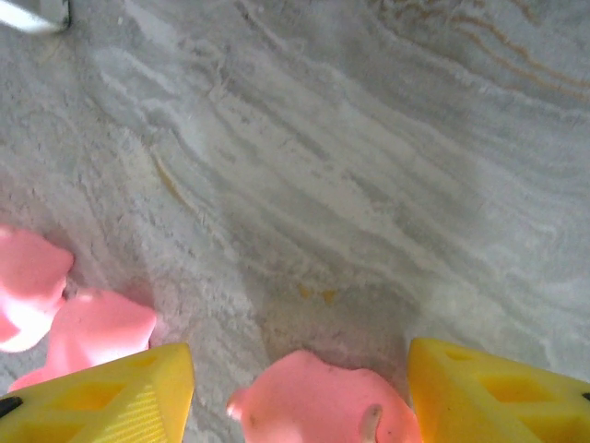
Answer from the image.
Camera distance of the spot at (214, 36)?
Options: 205 millimeters | 111 millimeters
111 millimeters
How far is the spot at (192, 195) from where the picture was taken?
Options: 81 millimeters | 55 millimeters | 38 millimeters | 118 millimeters
118 millimeters
Which is nearer in depth, the spot at (482, 28) or the spot at (535, 412)?
Options: the spot at (482, 28) | the spot at (535, 412)
the spot at (535, 412)
is the spot at (66, 382) further away than 34 millimeters from cam
Options: No | Yes
Yes
